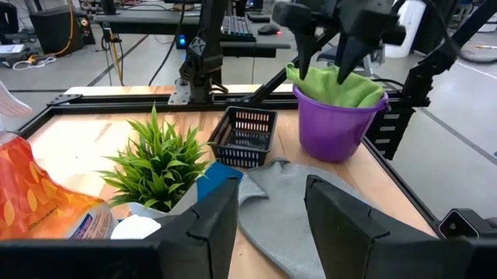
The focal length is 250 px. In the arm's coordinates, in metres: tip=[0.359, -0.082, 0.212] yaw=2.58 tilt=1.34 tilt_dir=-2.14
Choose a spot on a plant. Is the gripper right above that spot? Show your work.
Plant: pixel (161, 167)
Where the gripper would land: below the picture
Offset right in the picture ≈ -0.106 m
Offset up in the picture ≈ 0.133 m
Picture right, in the arm's axes = (cos(yaw), sin(yaw)) = (cos(2.58), sin(2.58)) = (-0.846, 0.533)
Picture up, in the arm's axes = (-sin(yaw), cos(yaw)) = (-0.533, -0.846)
Move = offset right * picture right + offset up * picture up = -0.106 * (-0.846, 0.533) + 0.133 * (-0.533, -0.846) = (0.019, -0.169) m
Target = tip + move = (0.359, -0.082) + (0.019, -0.169) = (0.378, -0.251) m
Length of the move = sqrt(0.019^2 + (-0.169)^2) = 0.170 m
Lined up (within 0.02 m)? 0.170 >= 0.02, so no
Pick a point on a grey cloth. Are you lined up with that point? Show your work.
Grey cloth: pixel (273, 221)
Where the gripper would land: below the picture
Offset right in the picture ≈ 0.028 m
Offset up in the picture ≈ 0.160 m
Picture right, in the arm's axes = (cos(yaw), sin(yaw)) = (cos(2.58), sin(2.58)) = (-0.846, 0.533)
Picture up, in the arm's axes = (-sin(yaw), cos(yaw)) = (-0.533, -0.846)
Move = offset right * picture right + offset up * picture up = 0.028 * (-0.846, 0.533) + 0.160 * (-0.533, -0.846) = (-0.109, -0.120) m
Target = tip + move = (0.359, -0.082) + (-0.109, -0.120) = (0.250, -0.202) m
Length of the move = sqrt((-0.109)^2 + (-0.120)^2) = 0.162 m
Lined up (within 0.02 m)? 0.162 >= 0.02, so no
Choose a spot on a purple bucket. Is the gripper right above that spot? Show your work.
Purple bucket: pixel (334, 126)
Where the gripper would land: below the picture
Offset right in the picture ≈ 0.136 m
Offset up in the picture ≈ 0.298 m
Picture right, in the arm's axes = (cos(yaw), sin(yaw)) = (cos(2.58), sin(2.58)) = (-0.846, 0.533)
Picture up, in the arm's axes = (-sin(yaw), cos(yaw)) = (-0.533, -0.846)
Move = offset right * picture right + offset up * picture up = 0.136 * (-0.846, 0.533) + 0.298 * (-0.533, -0.846) = (-0.274, -0.180) m
Target = tip + move = (0.359, -0.082) + (-0.274, -0.180) = (0.085, -0.262) m
Length of the move = sqrt((-0.274)^2 + (-0.180)^2) = 0.328 m
Lined up (within 0.02 m)? 0.328 >= 0.02, so no
